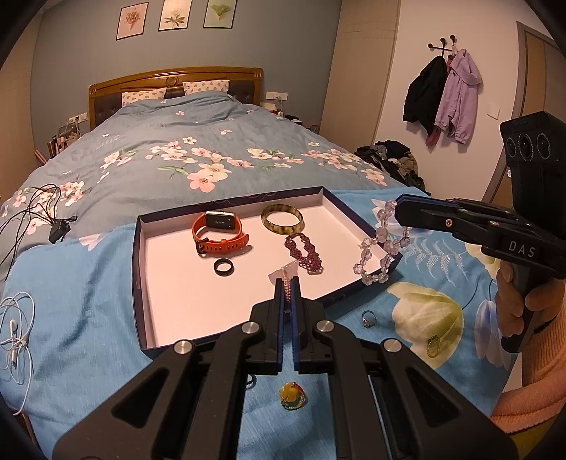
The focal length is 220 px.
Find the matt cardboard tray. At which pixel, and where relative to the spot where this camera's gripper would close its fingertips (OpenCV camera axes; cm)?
(142, 269), offset (-15.8, 1.1, 7.0)

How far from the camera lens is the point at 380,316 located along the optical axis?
20.9 centimetres

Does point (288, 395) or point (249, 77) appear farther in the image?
point (249, 77)

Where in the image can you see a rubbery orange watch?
(219, 234)

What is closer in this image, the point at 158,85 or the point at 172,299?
the point at 172,299

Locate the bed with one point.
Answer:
(88,290)

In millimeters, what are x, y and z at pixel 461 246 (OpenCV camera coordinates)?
(359, 37, 337)

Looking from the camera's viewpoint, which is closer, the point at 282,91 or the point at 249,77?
the point at 249,77

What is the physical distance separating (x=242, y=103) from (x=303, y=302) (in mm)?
2222

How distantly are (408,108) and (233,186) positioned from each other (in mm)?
1593

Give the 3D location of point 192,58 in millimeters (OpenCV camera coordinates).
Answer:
(-893, -1631, 1465)

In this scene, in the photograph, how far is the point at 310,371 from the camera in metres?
0.066

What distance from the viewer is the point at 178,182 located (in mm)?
464

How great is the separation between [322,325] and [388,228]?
32.1cm

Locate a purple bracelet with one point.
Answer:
(304, 253)

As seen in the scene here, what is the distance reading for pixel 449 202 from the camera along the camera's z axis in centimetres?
12.2

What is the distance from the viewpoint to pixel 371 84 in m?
1.657

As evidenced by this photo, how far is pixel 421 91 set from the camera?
1.140 meters

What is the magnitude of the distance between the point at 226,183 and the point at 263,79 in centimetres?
203.2

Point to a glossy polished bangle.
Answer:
(282,220)

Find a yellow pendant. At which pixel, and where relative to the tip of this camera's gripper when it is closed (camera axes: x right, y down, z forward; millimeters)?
(292, 395), offset (6, 94, 2)

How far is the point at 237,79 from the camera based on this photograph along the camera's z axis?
173.2 centimetres

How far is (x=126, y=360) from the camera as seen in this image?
126 millimetres
